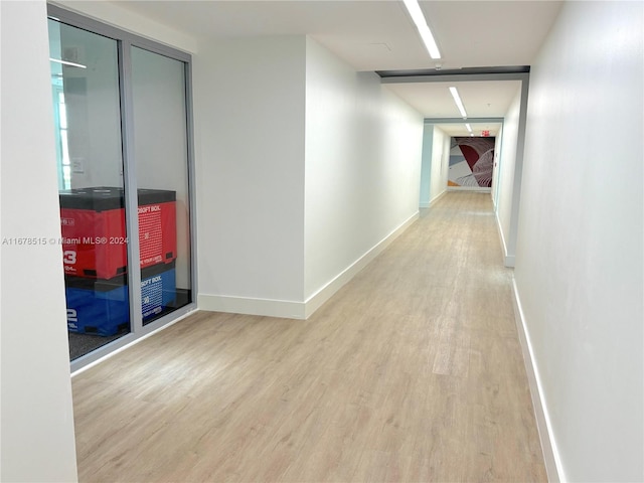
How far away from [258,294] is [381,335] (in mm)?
1336

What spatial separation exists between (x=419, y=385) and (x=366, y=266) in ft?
12.8

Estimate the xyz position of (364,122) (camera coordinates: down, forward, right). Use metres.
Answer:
(-1.60, 6.83, 0.57)

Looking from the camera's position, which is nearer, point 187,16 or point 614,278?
point 614,278

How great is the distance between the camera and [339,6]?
12.0 feet

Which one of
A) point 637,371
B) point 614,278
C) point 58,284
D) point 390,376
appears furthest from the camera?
point 390,376

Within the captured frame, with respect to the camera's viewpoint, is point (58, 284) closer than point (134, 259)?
Yes

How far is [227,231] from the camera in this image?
16.7 feet

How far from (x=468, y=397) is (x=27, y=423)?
2.61m

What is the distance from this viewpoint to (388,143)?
28.3 feet

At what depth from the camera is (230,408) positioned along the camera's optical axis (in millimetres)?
3246

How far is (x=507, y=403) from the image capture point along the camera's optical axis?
3.35 m

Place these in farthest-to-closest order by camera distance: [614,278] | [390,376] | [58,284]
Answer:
[390,376], [58,284], [614,278]

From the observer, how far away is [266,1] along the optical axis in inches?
141

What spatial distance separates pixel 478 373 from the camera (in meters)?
3.81

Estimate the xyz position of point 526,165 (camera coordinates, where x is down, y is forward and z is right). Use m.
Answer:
(-0.85, 5.66, 2.28)

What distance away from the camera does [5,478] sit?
1.81 meters

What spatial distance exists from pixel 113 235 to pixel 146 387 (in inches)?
51.2

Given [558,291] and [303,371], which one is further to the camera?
[303,371]

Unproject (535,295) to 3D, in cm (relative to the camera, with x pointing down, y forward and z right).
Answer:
(40, 374, 158)

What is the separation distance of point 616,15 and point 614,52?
0.45 feet

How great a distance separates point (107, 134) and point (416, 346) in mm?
3061

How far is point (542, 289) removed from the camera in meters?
3.36
